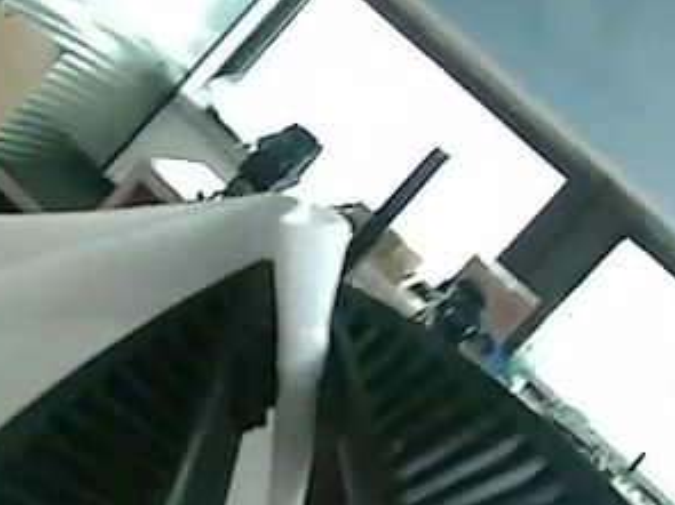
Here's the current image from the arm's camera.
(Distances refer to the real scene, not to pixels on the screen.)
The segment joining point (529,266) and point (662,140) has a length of 0.52 m.
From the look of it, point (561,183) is 2.67 m from the camera.
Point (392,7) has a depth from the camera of 2.53 m.
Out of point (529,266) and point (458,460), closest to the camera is point (458,460).
